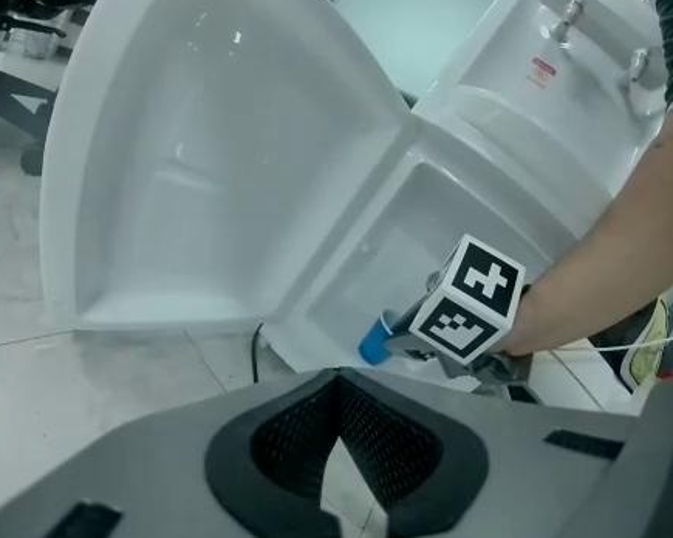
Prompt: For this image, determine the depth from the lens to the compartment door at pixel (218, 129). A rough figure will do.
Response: approx. 0.15 meters

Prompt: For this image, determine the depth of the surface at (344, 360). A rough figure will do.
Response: approx. 0.36 meters

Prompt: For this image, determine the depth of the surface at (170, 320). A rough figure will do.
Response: approx. 0.22 meters

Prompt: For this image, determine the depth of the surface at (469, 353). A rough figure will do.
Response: approx. 0.16 meters

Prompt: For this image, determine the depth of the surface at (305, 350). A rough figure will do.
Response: approx. 0.36 meters

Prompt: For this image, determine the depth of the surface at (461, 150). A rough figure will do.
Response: approx. 0.22 meters

